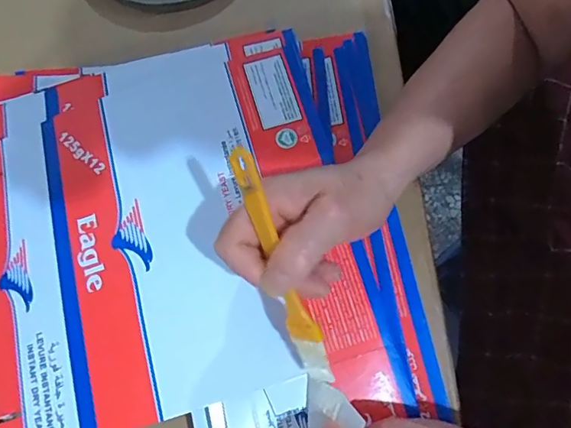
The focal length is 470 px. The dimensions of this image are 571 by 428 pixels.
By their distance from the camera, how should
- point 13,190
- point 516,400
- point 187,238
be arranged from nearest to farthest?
point 187,238, point 13,190, point 516,400

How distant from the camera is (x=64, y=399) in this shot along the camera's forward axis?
299 mm

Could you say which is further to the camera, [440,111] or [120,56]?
[120,56]

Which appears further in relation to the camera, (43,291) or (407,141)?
(43,291)

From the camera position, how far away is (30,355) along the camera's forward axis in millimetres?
311

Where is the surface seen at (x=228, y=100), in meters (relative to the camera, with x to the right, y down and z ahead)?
(-0.042, -0.085, 0.352)

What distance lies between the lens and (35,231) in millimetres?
340

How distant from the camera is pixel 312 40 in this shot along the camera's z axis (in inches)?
15.38

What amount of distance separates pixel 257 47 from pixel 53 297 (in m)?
0.24

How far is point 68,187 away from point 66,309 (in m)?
0.09

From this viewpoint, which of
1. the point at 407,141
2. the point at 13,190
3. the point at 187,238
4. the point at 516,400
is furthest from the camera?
the point at 516,400

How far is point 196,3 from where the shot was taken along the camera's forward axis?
0.41 m

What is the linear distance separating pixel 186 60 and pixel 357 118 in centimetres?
14.3

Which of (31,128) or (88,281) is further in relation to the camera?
(31,128)

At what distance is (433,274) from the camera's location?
342mm

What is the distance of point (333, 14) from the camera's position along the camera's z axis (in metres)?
0.40

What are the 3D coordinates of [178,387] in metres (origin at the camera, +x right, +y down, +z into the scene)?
(-0.066, 0.107, 0.290)

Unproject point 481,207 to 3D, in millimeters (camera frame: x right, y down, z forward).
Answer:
(201, -7, 480)

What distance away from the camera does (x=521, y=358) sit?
41.8cm

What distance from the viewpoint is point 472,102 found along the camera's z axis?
33.3 centimetres

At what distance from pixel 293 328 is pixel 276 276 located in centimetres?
4.4

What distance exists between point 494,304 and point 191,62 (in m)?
0.36

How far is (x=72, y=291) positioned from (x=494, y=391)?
14.70 inches
